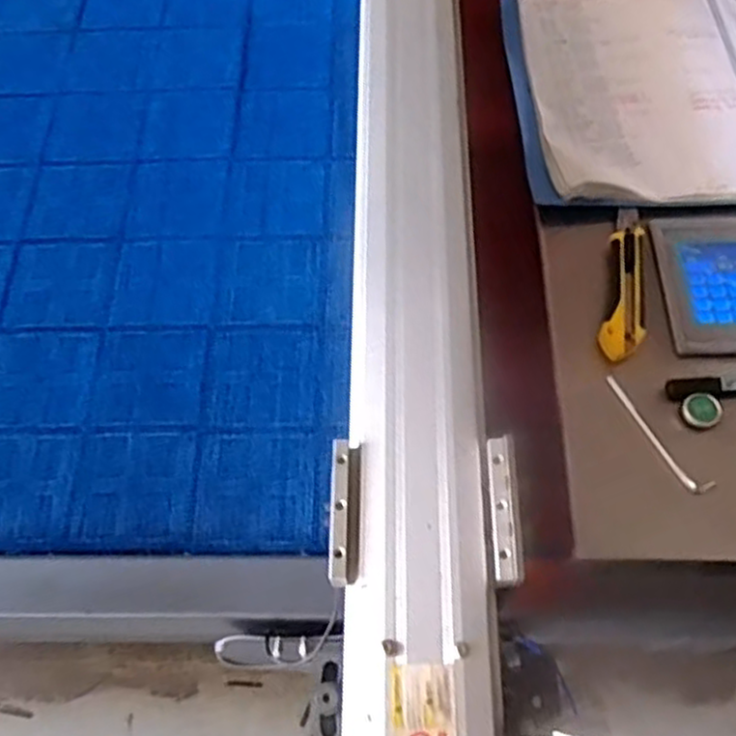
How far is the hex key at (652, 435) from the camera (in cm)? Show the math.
Edges: (606, 380), (711, 489)
True span across the line of sight ≈ 12.4 cm
Apparent span = √((711 − 606)² + (489 − 380)²) = 151 px
Focal length ≈ 750 px
Depth = focal length × true span ÷ apparent span = 750 × 12.4 ÷ 151 = 61.6 cm
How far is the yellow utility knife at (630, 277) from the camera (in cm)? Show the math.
Edges: (636, 210), (617, 362)
True span across the line of sight ≈ 13.7 cm
Apparent span = √((636 − 617)² + (362 − 210)²) = 153 px
Depth = focal length × true span ÷ apparent span = 750 × 13.7 ÷ 153 = 67.2 cm
